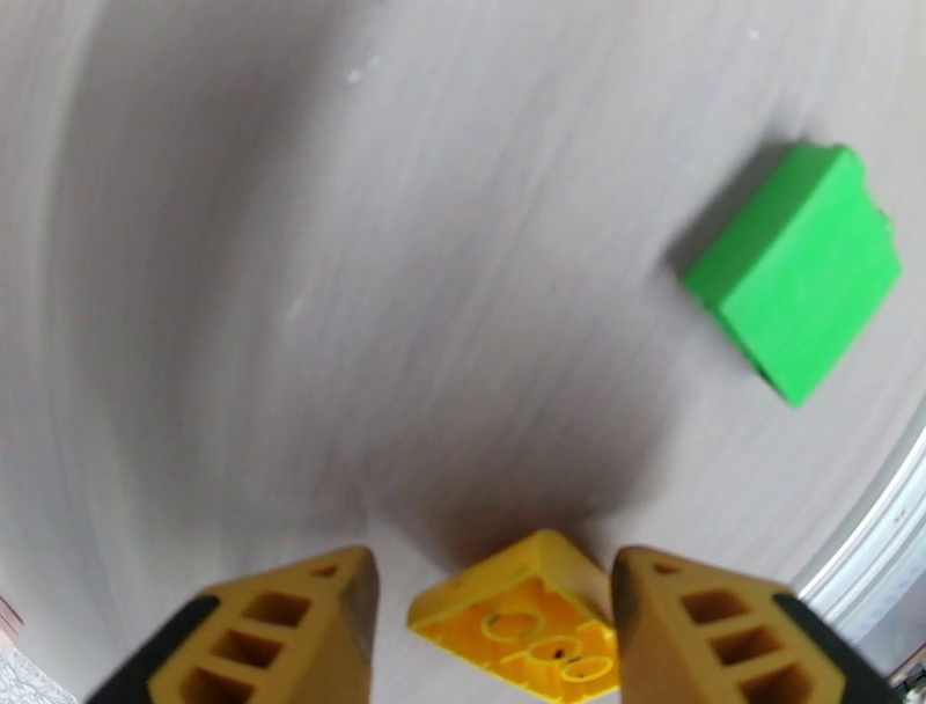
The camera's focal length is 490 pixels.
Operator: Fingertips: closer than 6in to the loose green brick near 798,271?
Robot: Yes.
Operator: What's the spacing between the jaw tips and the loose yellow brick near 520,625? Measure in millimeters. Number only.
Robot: 13
